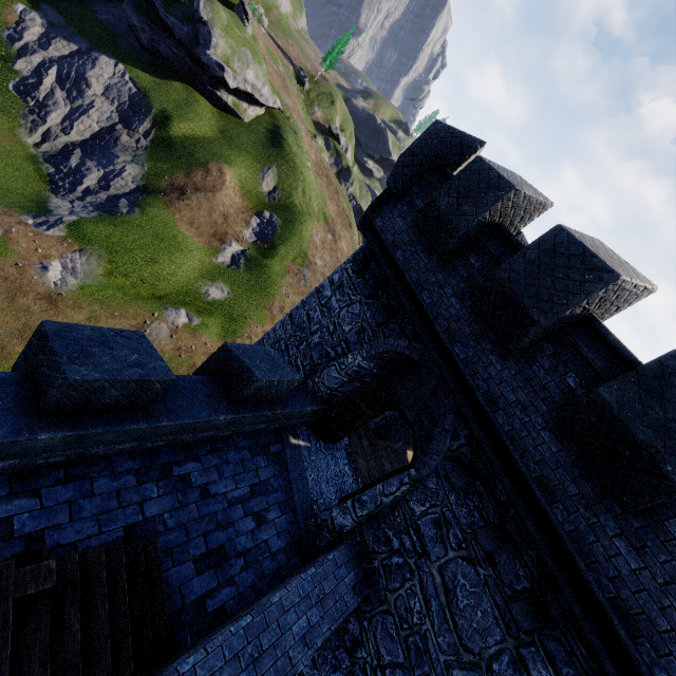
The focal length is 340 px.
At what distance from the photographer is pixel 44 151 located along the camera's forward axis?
28031mm

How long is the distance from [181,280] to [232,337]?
245 inches

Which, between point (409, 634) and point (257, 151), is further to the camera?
point (257, 151)

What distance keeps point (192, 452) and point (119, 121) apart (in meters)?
37.7

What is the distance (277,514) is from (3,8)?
152 feet

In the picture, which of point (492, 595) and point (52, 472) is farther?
point (492, 595)

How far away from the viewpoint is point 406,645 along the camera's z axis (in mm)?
5898

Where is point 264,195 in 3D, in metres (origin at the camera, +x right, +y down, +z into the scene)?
(-8.40, -16.25, 38.66)

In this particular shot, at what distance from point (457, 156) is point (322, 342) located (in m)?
5.85

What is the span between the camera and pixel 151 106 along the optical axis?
32.6 metres

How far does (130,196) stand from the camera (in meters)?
28.3

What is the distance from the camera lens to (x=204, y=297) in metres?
26.8

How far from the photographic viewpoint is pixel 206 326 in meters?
24.1

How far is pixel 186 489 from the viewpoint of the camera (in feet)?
20.5

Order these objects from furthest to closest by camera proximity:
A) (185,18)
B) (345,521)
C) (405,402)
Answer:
(185,18) → (405,402) → (345,521)

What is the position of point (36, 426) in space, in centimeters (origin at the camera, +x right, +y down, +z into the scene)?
(-379, 111, 425)

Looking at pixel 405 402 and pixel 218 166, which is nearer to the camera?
pixel 405 402

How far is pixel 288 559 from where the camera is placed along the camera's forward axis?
22.8 ft

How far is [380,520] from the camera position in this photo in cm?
693

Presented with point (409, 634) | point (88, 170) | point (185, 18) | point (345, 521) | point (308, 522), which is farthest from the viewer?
point (185, 18)

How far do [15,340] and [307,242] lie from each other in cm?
2823

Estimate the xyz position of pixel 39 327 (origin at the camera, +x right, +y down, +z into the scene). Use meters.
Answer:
(-4.04, -0.14, 4.57)

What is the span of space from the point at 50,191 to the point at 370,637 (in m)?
34.1
